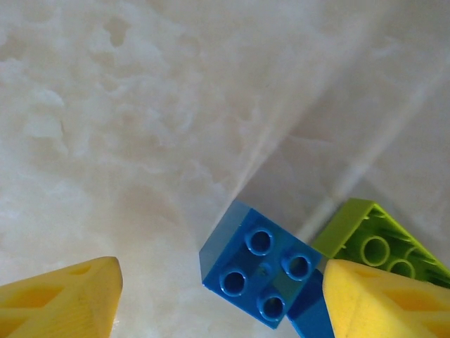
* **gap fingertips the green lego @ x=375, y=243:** 0.07 meters
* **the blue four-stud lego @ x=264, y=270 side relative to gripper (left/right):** right
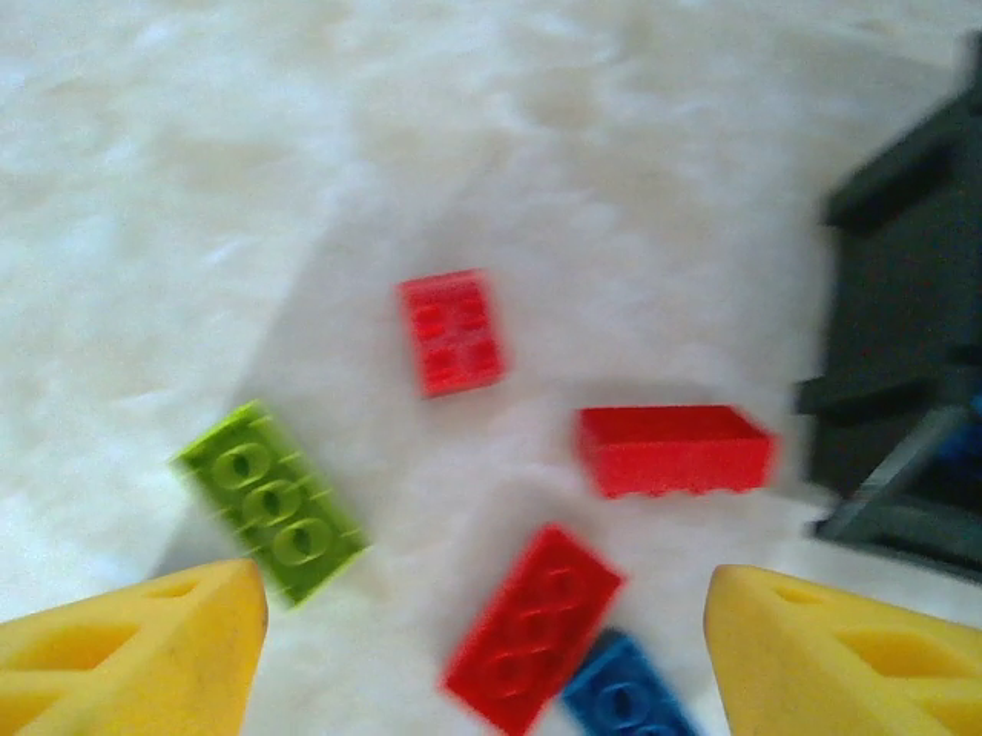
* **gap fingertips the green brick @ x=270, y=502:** 0.13 meters
